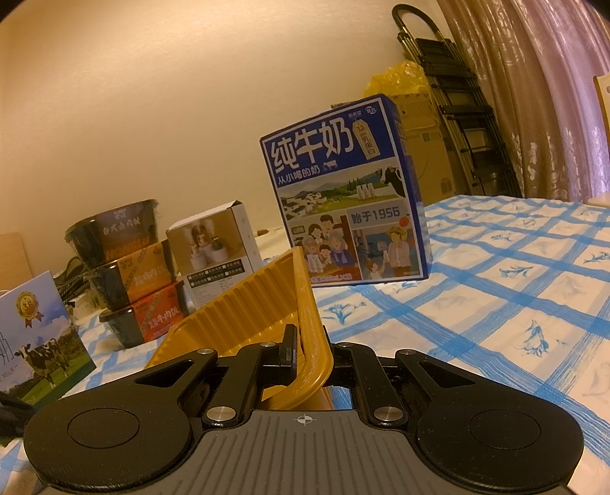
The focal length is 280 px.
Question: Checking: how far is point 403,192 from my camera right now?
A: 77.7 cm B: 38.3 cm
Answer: B

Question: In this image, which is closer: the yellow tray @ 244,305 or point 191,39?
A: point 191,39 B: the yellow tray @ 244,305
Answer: B

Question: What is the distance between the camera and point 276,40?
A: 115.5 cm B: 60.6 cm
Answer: A

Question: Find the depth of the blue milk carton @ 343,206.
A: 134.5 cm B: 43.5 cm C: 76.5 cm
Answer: B

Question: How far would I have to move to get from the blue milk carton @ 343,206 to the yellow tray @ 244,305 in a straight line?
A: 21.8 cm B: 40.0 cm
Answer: A

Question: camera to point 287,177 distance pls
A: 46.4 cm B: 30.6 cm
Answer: A

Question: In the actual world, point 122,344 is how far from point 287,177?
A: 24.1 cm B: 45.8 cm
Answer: B

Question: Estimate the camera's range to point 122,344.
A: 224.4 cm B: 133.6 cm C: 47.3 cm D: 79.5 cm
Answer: C

